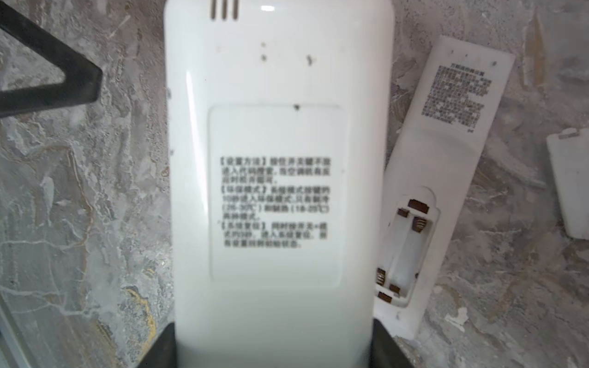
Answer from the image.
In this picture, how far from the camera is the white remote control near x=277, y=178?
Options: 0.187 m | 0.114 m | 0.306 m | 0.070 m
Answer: 0.070 m
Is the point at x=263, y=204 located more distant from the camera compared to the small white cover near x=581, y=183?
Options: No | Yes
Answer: No
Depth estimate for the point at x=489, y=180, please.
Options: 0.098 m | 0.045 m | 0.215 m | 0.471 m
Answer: 0.215 m
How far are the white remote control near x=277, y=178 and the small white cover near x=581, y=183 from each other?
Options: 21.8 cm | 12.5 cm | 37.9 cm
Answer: 21.8 cm
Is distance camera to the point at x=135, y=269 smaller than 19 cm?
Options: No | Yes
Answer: No
